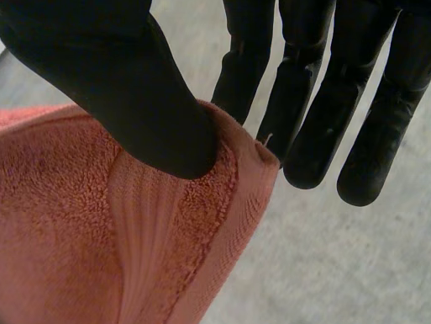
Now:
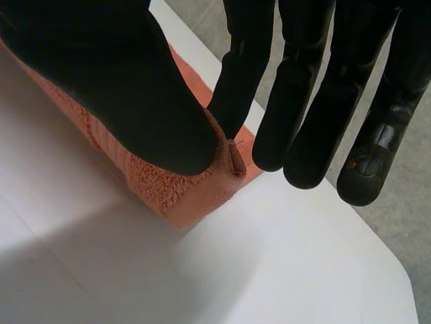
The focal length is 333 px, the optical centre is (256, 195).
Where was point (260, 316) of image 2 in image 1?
out of view
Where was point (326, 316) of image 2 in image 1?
out of view
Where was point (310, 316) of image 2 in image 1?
out of view
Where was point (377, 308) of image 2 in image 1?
out of view
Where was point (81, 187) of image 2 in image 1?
out of view
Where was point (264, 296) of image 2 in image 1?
out of view
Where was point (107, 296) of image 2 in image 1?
out of view
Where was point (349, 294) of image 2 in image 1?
out of view
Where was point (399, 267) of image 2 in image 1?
out of view
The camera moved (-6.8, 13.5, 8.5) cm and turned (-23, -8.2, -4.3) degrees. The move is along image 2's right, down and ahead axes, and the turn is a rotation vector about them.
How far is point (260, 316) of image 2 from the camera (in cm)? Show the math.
Same point in image 1: out of view, so can't triangulate
Depth ~ 24.0 cm
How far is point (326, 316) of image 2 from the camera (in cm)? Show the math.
Same point in image 1: out of view, so can't triangulate
Depth ~ 30.7 cm
